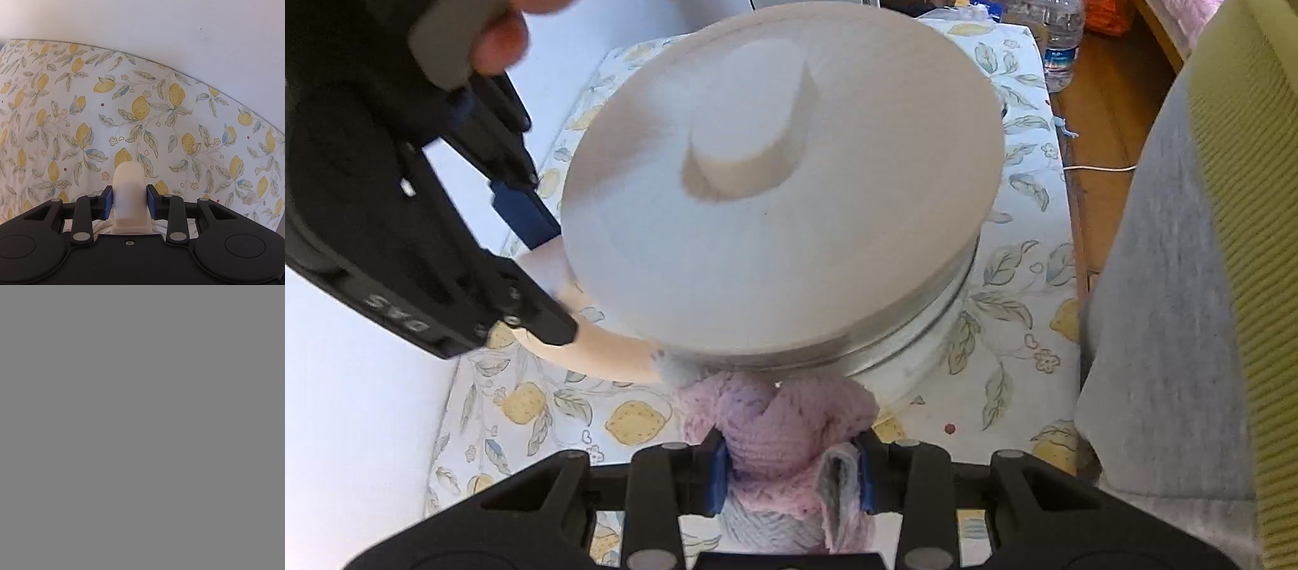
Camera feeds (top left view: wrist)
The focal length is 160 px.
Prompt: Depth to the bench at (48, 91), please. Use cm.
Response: About 31.0 centimeters.

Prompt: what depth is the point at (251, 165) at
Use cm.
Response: About 28.2 centimeters.

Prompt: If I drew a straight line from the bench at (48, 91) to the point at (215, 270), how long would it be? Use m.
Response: About 0.392 meters.

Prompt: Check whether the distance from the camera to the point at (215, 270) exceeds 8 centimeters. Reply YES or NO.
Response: NO.

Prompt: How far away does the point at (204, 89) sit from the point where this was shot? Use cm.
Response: About 30.7 centimeters.

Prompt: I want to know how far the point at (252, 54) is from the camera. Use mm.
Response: About 179 millimeters.

